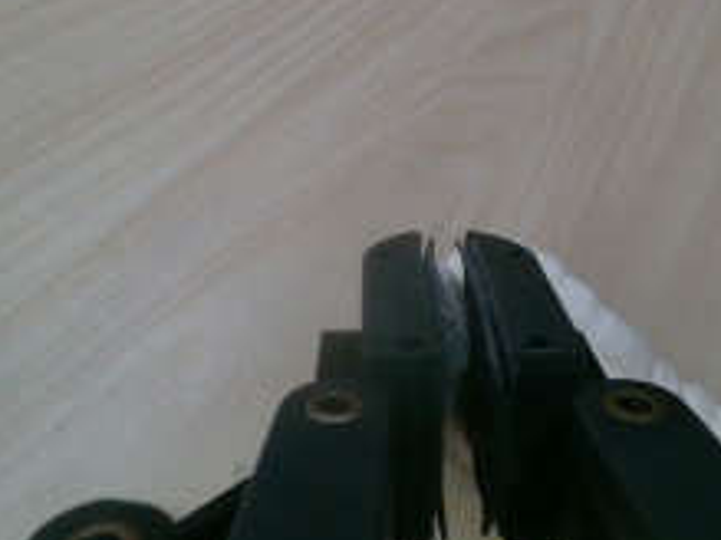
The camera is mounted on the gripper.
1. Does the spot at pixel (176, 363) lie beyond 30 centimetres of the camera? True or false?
false
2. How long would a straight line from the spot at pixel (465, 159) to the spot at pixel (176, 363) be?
roughly 10.7 centimetres
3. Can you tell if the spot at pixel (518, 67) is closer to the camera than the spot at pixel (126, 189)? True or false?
false
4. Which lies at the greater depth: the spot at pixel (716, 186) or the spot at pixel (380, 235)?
That's the spot at pixel (716, 186).
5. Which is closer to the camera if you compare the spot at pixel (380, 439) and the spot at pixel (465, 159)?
The spot at pixel (380, 439), by the look of it.
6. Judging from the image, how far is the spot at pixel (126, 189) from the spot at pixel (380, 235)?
About 6.4 centimetres apart.
